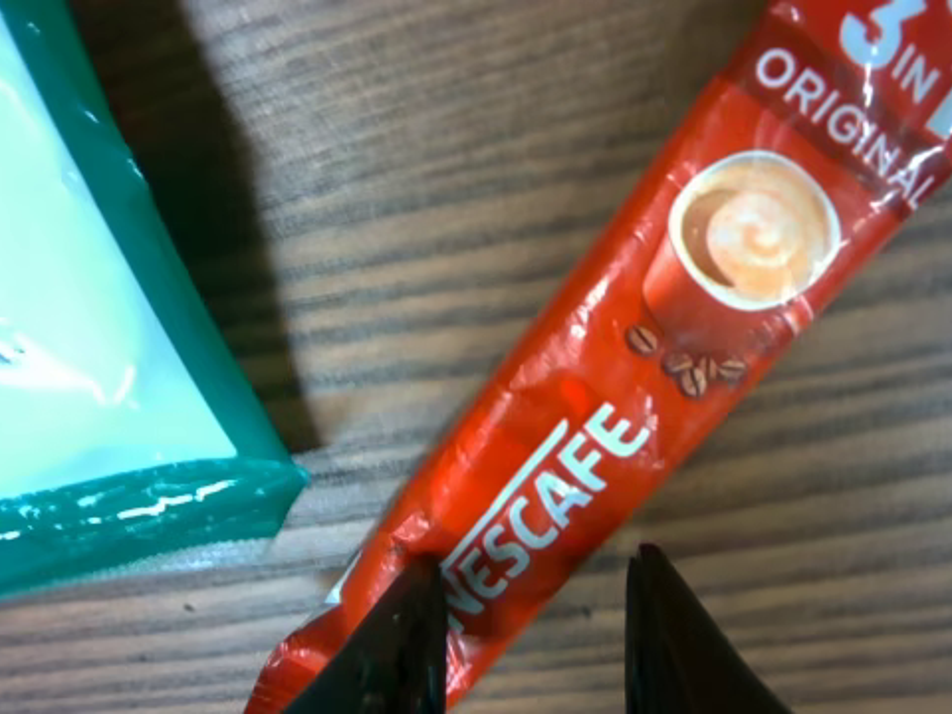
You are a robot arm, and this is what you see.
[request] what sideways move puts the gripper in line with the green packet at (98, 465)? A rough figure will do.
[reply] 0.06 m to the left to line up with the green packet at (98, 465).
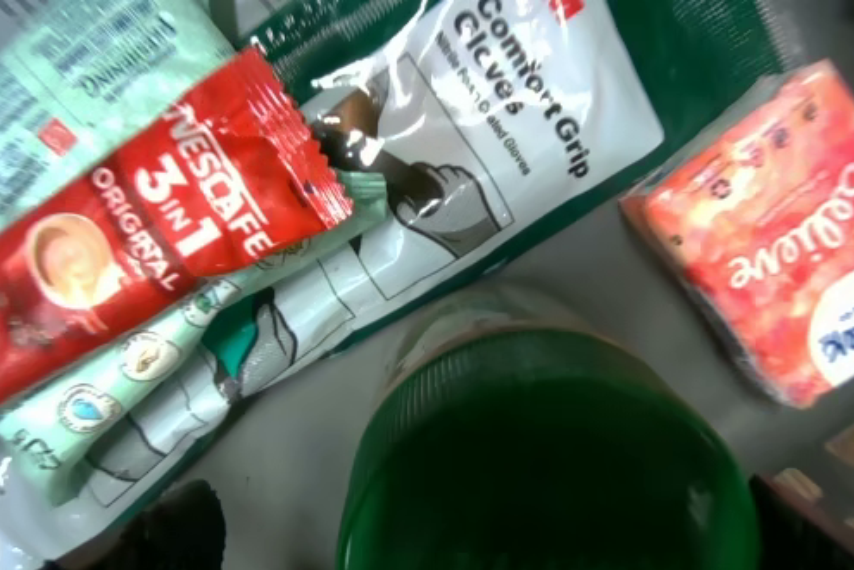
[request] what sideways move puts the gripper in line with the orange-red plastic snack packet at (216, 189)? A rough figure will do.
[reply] 0.05 m to the left to line up with the orange-red plastic snack packet at (216, 189).
